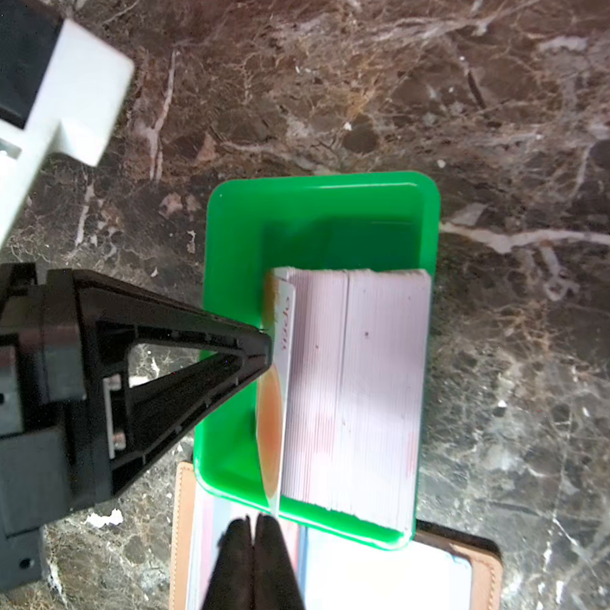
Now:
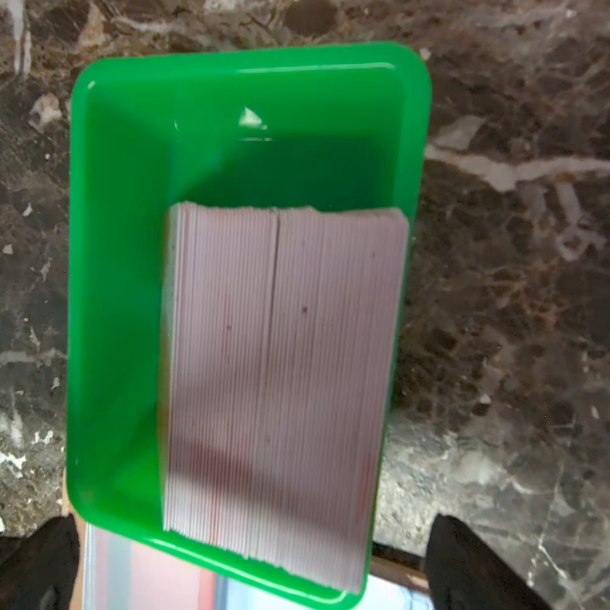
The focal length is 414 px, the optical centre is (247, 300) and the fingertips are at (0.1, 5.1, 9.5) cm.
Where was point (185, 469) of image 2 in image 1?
[286, 446]
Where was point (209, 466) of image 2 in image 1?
[303, 443]
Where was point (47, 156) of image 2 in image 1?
[171, 235]
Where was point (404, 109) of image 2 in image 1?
[424, 209]
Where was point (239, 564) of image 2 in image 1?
[322, 517]
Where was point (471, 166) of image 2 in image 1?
[478, 236]
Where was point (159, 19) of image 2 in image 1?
[254, 143]
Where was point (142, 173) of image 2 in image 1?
[252, 247]
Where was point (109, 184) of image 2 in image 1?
[230, 256]
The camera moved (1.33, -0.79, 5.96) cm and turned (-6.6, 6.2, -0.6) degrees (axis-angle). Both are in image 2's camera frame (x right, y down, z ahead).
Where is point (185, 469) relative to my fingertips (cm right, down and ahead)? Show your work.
In image 1: (286, 446)
Lens distortion: small
Without the rotation = (286, 446) rotated by (6.6, -6.2, 0.6) degrees = (239, 394)
Disparity in y = 394 - 469 = -75 px
Pixels from centre = 394 - 300 = 94 px
Depth = (focal length × move down - pixels from centre × move ahead) / disparity = (414 × (-0.79) - 94 × 5.96) / (-75) = (-327.06 - 560.24) / (-75) = -887.3 / (-75) = 11.8 cm
Right of the camera ≈ -1.8 cm
Down from the camera ≈ 4.5 cm
Offset = (right, down, depth) - fingertips = (-1.8, 4.5, 11.8) - (0.1, 5.1, 9.5) = (-1.9, -0.6, 2.3) cm
Would the fingertips close on that exact spot? no
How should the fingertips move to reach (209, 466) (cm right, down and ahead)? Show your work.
In image 1: (303, 443)
Lens distortion: small
Without the rotation = (303, 443) rotated by (6.6, -6.2, 0.6) degrees = (256, 391)
Disparity in y = 391 - 466 = -75 px
Pixels from centre = 391 - 300 = 91 px
Depth = (focal length × move down - pixels from centre × move ahead) / disparity = (414 × (-0.79) - 91 × 5.96) / (-75) = (-327.06 - 542.36) / (-75) = -869.42 / (-75) = 11.6 cm
Right of the camera ≈ -1.1 cm
Down from the camera ≈ 4.3 cm
Offset = (right, down, depth) - fingertips = (-1.1, 4.3, 11.6) - (0.1, 5.1, 9.5) = (-1.2, -0.8, 2.1) cm
Would the fingertips close on that exact spot? no
